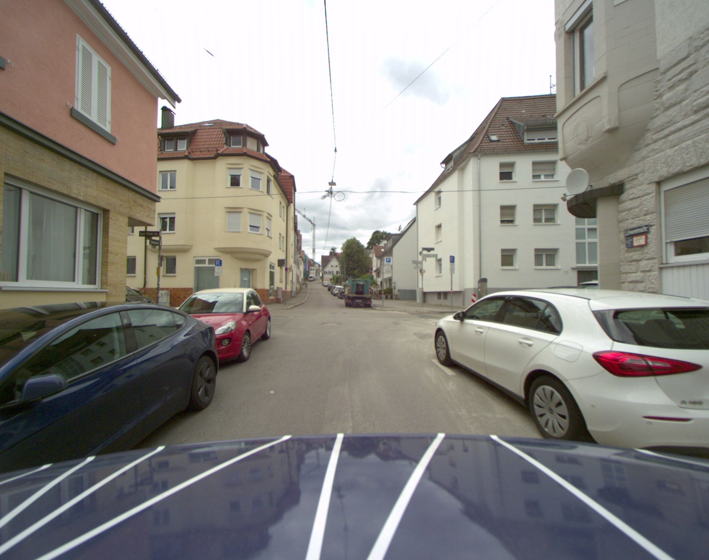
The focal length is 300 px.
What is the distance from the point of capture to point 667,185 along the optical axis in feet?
18.1

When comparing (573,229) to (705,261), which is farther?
(573,229)

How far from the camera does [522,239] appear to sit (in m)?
19.1

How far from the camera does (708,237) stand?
5.03 meters

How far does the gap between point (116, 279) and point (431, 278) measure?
887 inches

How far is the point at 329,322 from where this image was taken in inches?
483

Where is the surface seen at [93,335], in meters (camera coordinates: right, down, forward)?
(-2.19, 0.46, 2.38)

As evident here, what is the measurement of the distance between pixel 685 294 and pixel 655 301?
46 centimetres

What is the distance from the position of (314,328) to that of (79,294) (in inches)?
257

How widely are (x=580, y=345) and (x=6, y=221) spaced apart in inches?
347

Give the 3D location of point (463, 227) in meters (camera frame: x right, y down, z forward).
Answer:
(7.44, -3.66, 21.20)

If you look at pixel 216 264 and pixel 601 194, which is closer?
pixel 601 194

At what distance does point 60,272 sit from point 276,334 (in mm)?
5517

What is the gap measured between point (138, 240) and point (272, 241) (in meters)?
12.3

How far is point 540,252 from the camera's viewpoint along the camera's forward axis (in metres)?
19.2

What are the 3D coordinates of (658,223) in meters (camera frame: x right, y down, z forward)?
(5.47, -1.01, 5.69)

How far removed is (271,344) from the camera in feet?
26.8

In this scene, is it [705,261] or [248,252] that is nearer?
[705,261]

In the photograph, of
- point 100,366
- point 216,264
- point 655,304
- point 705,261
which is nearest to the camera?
point 100,366

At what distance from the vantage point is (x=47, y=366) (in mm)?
3142

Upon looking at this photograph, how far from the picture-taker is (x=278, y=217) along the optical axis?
26443mm

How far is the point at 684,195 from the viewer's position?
17.6ft

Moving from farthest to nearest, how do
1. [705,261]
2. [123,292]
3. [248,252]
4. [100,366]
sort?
[248,252]
[123,292]
[705,261]
[100,366]
